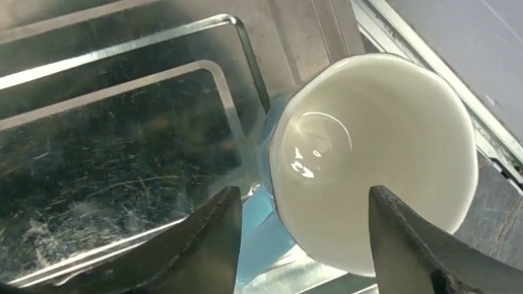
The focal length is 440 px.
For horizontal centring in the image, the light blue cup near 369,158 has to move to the left.
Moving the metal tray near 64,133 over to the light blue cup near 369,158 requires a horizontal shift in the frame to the right.
